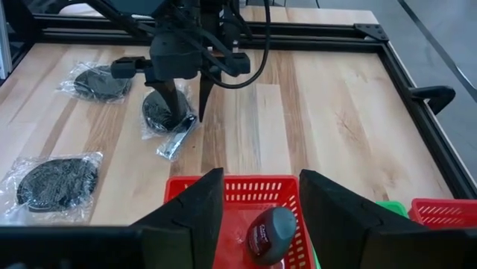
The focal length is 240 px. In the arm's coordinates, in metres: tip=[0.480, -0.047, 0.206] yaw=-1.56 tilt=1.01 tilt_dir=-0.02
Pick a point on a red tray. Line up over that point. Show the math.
Red tray: at (254, 193)
Going straight down, the gripper lands at: (239, 263)
Offset right in the picture: about 0.017 m
Offset up in the picture: about 0.074 m
Picture right, in the arm's axes = (cos(yaw), sin(yaw)) = (cos(-1.56), sin(-1.56)) = (0.011, -1.000)
Picture up, in the arm's axes = (-sin(yaw), cos(yaw)) = (1.000, 0.011)
Move = offset right * picture right + offset up * picture up = 0.017 * (0.011, -1.000) + 0.074 * (1.000, 0.011) = (0.074, -0.016) m
Goal = tip + move = (0.480, -0.047) + (0.074, -0.016) = (0.554, -0.063) m
Distance to move = sqrt(0.074^2 + (-0.016)^2) = 0.076 m
Already lined up (within 0.02 m)? 0.076 >= 0.02, so no
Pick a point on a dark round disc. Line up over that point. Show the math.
Dark round disc: at (57, 185)
Going straight down, the gripper lands at: (239, 263)
Offset right in the picture: about -0.242 m
Offset up in the picture: about 0.086 m
Picture right, in the arm's axes = (cos(yaw), sin(yaw)) = (cos(-1.56), sin(-1.56)) = (0.011, -1.000)
Picture up, in the arm's axes = (-sin(yaw), cos(yaw)) = (1.000, 0.011)
Move = offset right * picture right + offset up * picture up = -0.242 * (0.011, -1.000) + 0.086 * (1.000, 0.011) = (0.083, 0.243) m
Goal = tip + move = (0.480, -0.047) + (0.083, 0.243) = (0.563, 0.196) m
Distance to move = sqrt(0.083^2 + 0.243^2) = 0.257 m
Already lined up (within 0.02 m)? 0.257 >= 0.02, so no
